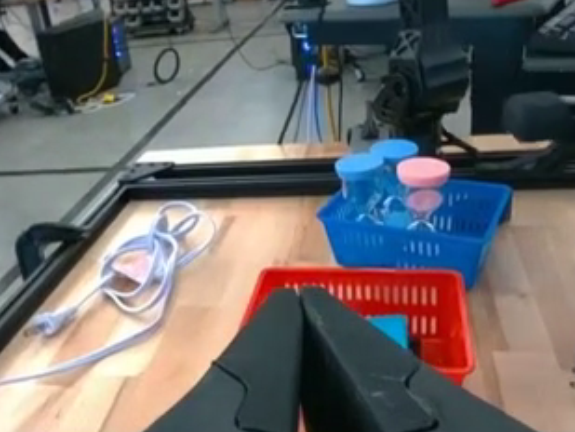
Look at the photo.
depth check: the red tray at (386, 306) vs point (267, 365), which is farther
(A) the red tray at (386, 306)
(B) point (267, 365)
(A) the red tray at (386, 306)
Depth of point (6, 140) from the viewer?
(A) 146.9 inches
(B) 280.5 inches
(A) 146.9 inches
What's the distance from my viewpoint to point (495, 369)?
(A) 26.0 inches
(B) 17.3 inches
(B) 17.3 inches
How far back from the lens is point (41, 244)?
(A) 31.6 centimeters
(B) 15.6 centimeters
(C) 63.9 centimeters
(C) 63.9 centimeters
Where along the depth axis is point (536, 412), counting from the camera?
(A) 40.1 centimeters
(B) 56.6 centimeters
(A) 40.1 centimeters
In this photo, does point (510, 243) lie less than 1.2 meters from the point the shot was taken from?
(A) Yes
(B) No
(A) Yes
